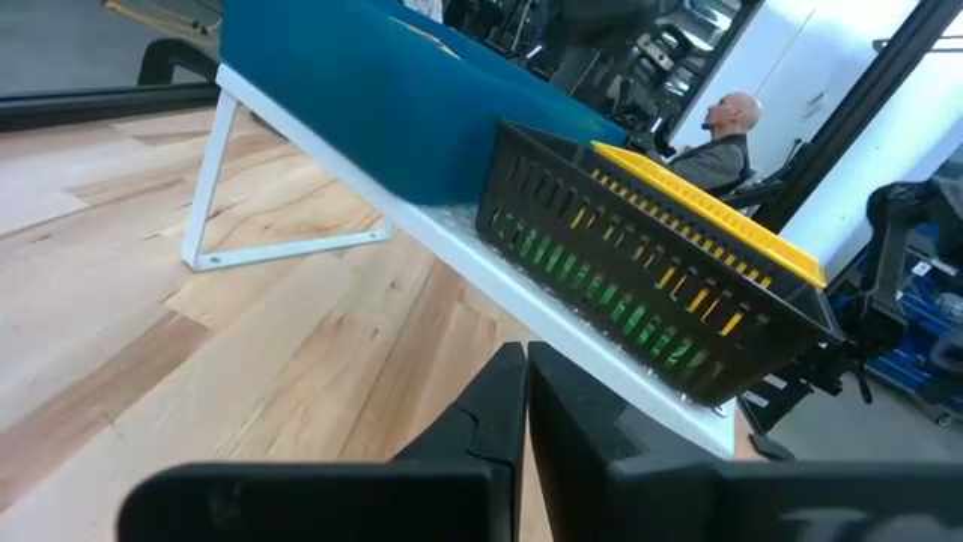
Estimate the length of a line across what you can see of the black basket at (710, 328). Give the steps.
True span ≈ 13.6 cm
Opposite edges: (489, 177), (785, 362)
Span in the image = √((785 − 489)² + (362 − 177)²) = 349 px
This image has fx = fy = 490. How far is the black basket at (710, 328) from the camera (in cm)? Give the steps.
Distance = focal length × true span / span in the image = 490 × 13.6 / 349 = 19.1 cm
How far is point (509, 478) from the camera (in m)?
0.040
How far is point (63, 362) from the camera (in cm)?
23.3
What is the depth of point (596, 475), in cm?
6.1
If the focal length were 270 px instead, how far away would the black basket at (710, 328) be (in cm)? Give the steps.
Distance = focal length × true span / span in the image = 270 × 13.6 / 349 = 10.5 cm
